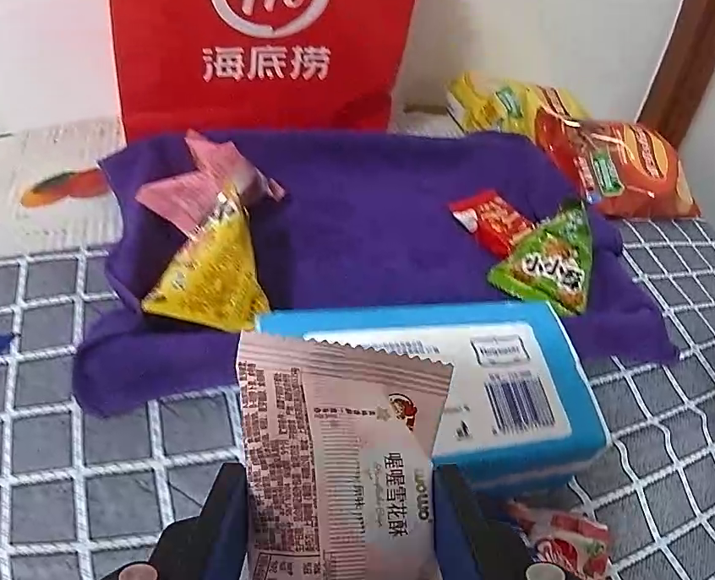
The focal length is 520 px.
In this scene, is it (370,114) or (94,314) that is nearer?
(94,314)

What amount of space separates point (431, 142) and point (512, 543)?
0.385 m

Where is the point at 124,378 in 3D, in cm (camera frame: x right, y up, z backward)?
(-11.6, -4.3, -23.9)

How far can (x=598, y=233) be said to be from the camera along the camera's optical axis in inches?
14.32

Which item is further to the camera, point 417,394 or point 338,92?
point 338,92

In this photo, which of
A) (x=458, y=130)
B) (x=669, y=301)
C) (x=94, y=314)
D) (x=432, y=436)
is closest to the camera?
(x=432, y=436)

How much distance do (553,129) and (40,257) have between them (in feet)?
1.455

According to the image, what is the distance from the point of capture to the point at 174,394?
257 mm

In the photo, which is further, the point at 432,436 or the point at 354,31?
the point at 354,31

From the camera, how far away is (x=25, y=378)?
0.247m

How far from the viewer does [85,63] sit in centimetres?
41.4

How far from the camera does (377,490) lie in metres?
0.105

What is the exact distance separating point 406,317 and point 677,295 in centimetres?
29.6

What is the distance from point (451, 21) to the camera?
506 mm

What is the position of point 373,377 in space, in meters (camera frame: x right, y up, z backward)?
(0.004, -0.021, -0.123)

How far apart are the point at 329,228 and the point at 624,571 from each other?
0.292 metres

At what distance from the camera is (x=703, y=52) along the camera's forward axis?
0.556 meters

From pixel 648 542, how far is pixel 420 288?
0.703ft

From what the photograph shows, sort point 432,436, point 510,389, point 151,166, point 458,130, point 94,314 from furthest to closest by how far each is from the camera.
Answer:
point 458,130, point 151,166, point 94,314, point 510,389, point 432,436

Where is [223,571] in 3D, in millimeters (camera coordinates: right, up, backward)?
(-24, -49, -80)

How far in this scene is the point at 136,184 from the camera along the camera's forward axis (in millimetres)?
333

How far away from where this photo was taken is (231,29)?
0.336 meters

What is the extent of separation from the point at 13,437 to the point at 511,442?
0.248 m
